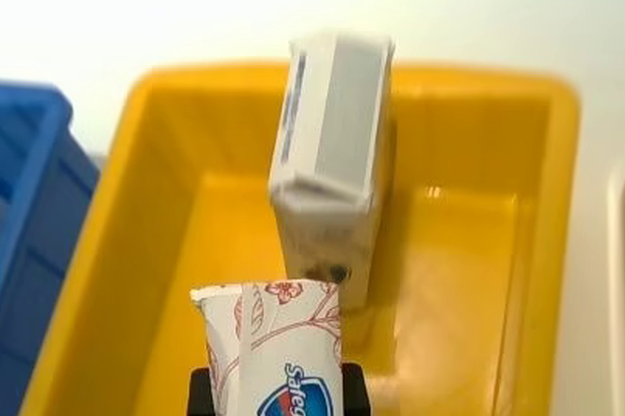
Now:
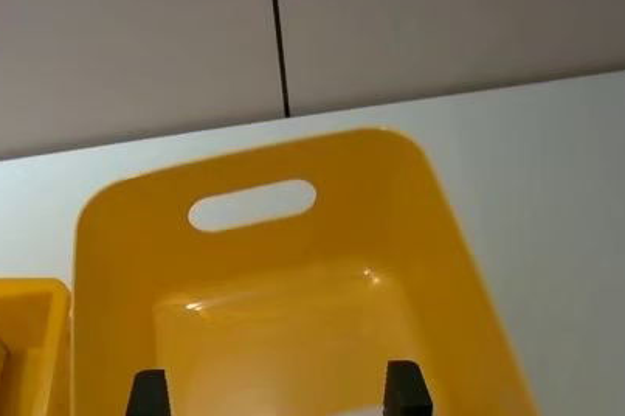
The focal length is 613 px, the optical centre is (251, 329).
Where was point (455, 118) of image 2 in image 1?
out of view
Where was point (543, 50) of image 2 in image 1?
out of view
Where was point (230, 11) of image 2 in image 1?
out of view
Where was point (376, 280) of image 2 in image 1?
out of view
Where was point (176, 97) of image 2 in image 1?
out of view
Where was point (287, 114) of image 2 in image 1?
out of view
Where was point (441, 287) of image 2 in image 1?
out of view
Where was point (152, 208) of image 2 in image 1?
out of view
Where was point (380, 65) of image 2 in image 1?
out of view
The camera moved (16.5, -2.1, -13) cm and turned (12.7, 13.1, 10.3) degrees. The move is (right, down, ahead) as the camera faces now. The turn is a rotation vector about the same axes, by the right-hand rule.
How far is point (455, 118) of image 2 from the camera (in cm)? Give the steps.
Same point in image 1: out of view, so can't triangulate
Depth by eye ≈ 51.8 cm
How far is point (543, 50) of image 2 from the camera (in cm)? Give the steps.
Same point in image 1: out of view, so can't triangulate
Depth by eye ≈ 51.1 cm
